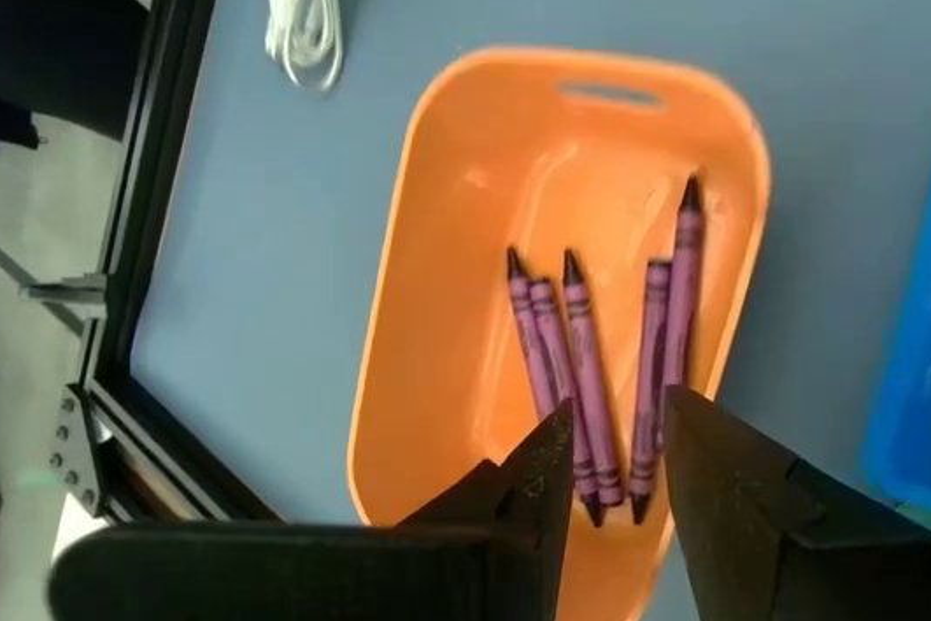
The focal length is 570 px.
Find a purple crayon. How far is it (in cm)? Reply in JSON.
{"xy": [577, 302], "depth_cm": 20.0}
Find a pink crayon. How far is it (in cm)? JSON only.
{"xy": [653, 341], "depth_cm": 18.7}
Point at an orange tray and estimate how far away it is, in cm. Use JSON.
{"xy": [563, 135], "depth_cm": 19.4}
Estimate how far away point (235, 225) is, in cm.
29.7
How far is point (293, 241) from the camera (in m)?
0.277
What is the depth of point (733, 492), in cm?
6.8
